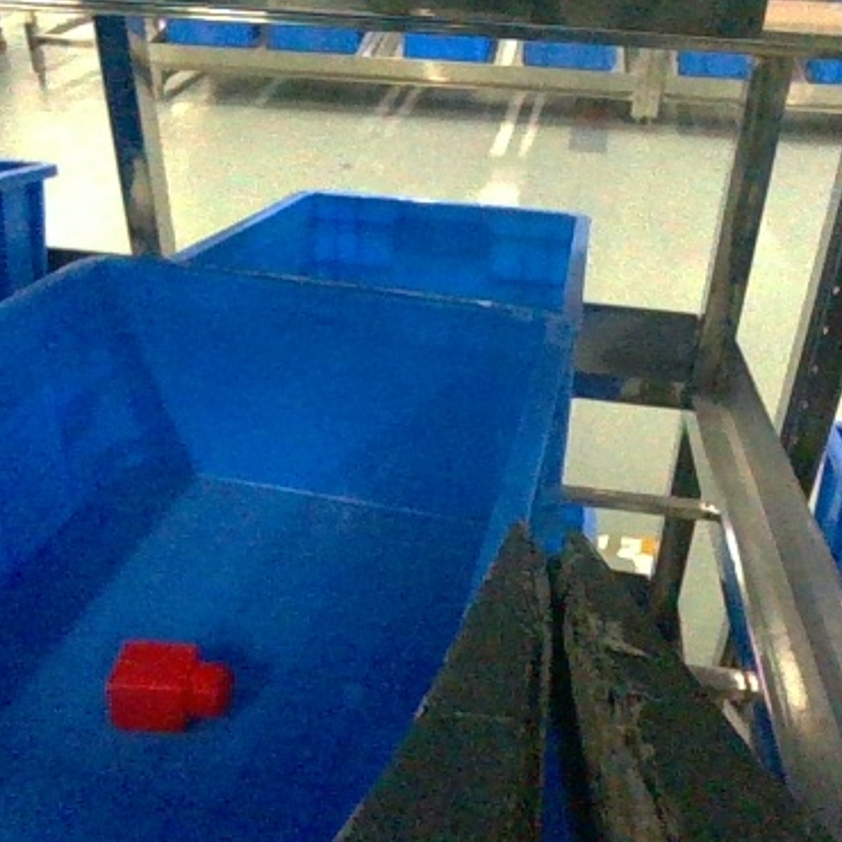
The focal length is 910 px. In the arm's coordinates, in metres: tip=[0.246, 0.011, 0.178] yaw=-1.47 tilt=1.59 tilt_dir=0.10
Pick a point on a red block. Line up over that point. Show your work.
Red block: pixel (164, 686)
Where the gripper would land: below the picture
Gap right in the picture ~ -0.155 m
Gap up in the picture ~ 0.234 m
Picture right, in the arm's axes = (cos(yaw), sin(yaw)) = (cos(-1.47), sin(-1.47)) = (0.101, -0.995)
Picture up, in the arm's axes = (-sin(yaw), cos(yaw)) = (0.995, 0.101)
Move = gap right * picture right + gap up * picture up = -0.155 * (0.101, -0.995) + 0.234 * (0.995, 0.101) = (0.217, 0.178) m
Goal = tip + move = (0.246, 0.011) + (0.217, 0.178) = (0.463, 0.189) m
Length of the move = sqrt(0.217**2 + 0.178**2) = 0.281 m
Lined up already (within 0.02 m)? 0.281 >= 0.02, so no
